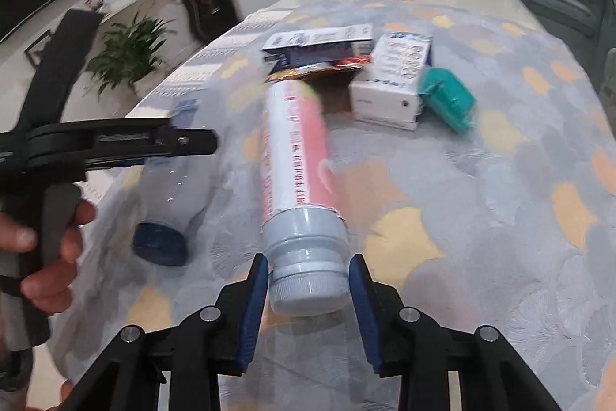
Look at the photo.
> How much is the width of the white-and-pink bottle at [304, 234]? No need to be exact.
About 38mm
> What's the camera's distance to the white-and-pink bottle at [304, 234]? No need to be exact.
About 123mm
